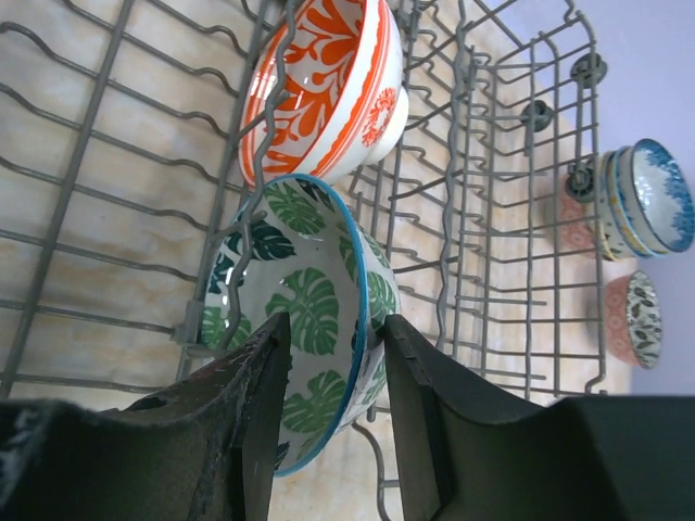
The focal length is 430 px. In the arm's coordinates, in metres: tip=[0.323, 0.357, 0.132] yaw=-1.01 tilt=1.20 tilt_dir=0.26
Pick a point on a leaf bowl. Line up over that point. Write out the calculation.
Leaf bowl: pixel (317, 268)
Spot straight below the gripper: (336, 321)
Error right in the image ≈ 0.033 m, after correcting for the viewing angle (in raw pixels, the point is left of the landing spot)
Error up in the image ≈ 0.034 m
Image right, in the arm's axes = (cos(yaw), sin(yaw)) = (cos(-1.01), sin(-1.01)) = (0.532, -0.847)
Image up, in the arm's axes = (-sin(yaw), cos(yaw)) = (0.847, 0.532)
Move = error right * image right + error up * image up = 0.033 * (0.532, -0.847) + 0.034 * (0.847, 0.532) = (0.046, -0.010) m
Goal = tip + move = (0.323, 0.357) + (0.046, -0.010) = (0.369, 0.347) m
Length of the move = sqrt(0.046^2 + (-0.010)^2) = 0.047 m
Lined up before the move (within 0.02 m)? 0.047 >= 0.02, so no
